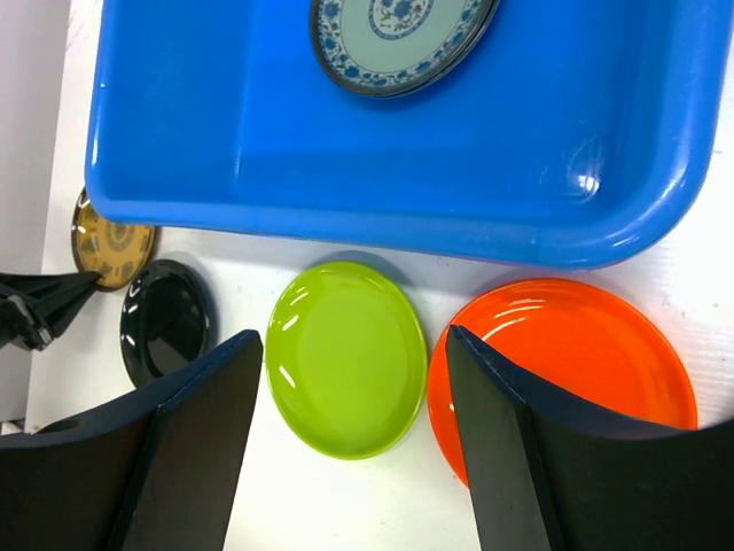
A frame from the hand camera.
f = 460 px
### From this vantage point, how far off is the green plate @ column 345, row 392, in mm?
356 mm.

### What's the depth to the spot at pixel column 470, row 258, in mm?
Depth: 189 mm.

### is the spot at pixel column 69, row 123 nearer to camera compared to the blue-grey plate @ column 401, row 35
no

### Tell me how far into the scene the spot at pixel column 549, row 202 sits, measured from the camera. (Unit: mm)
Looks like 282 mm.

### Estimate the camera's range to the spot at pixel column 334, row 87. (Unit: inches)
Estimated at 14.8 in.

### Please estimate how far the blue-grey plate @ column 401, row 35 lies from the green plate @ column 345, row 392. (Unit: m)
Roughly 0.273 m.

